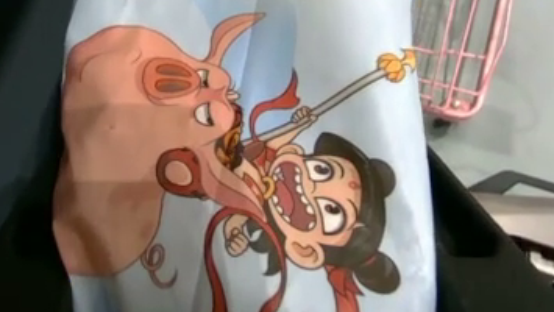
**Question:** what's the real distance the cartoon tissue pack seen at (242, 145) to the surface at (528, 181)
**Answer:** It's about 107.4 cm.

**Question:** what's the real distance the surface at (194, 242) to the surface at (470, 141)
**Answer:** It's about 124.2 cm.

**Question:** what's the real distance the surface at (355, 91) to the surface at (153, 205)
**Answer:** It's about 4.5 cm.

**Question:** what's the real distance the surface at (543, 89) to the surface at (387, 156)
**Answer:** It's about 141.5 cm.

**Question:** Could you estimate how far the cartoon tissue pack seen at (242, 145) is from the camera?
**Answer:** It's roughly 10.1 cm from the lens.

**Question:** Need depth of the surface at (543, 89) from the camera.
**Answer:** Approximately 136.2 cm.

